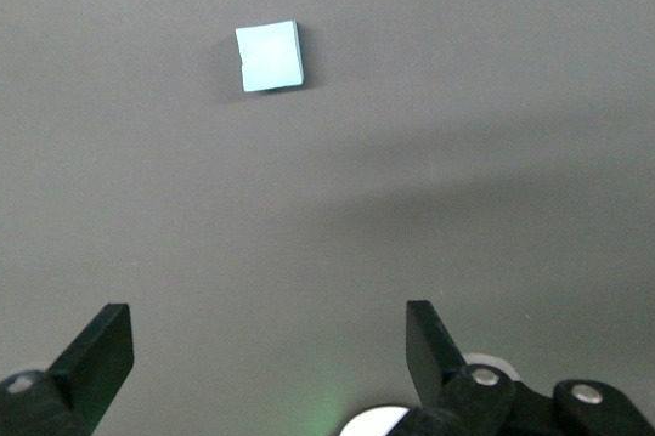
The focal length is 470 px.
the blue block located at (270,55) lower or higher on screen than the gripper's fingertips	Higher.
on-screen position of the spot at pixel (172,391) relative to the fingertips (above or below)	Below.
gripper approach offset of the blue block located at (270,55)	12.1 inches.
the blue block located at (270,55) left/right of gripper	Left.
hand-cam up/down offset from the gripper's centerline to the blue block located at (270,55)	5.2 inches up.
